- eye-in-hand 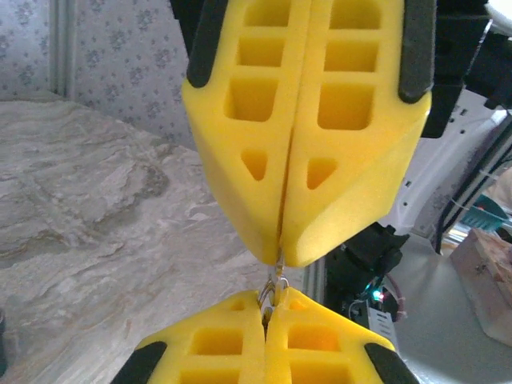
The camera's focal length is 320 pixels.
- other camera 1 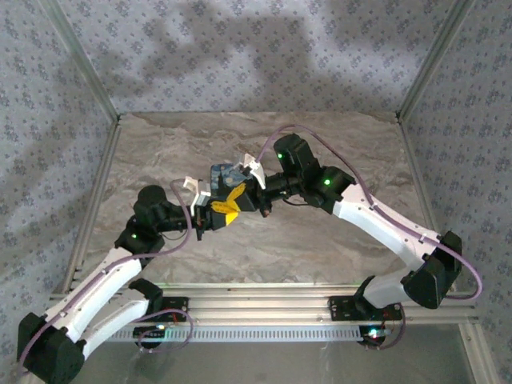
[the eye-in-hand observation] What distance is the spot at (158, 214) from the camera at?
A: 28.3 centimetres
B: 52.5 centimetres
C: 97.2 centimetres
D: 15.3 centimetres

B: 52.5 centimetres

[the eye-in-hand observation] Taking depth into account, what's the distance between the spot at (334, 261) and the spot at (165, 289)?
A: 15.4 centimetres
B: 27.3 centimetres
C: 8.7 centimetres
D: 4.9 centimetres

B: 27.3 centimetres

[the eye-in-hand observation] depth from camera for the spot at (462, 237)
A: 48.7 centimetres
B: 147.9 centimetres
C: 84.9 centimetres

C: 84.9 centimetres

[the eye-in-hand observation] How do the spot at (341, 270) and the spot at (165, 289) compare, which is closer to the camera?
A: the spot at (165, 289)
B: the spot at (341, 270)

A: the spot at (165, 289)

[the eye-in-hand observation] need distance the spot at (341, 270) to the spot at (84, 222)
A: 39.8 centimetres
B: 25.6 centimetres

A: 39.8 centimetres

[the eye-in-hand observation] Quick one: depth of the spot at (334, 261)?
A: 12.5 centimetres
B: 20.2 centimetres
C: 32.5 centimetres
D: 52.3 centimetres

D: 52.3 centimetres

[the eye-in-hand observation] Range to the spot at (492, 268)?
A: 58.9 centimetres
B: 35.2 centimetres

A: 58.9 centimetres

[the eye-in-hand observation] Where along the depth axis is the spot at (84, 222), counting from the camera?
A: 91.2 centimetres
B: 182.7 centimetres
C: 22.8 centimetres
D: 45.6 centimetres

D: 45.6 centimetres

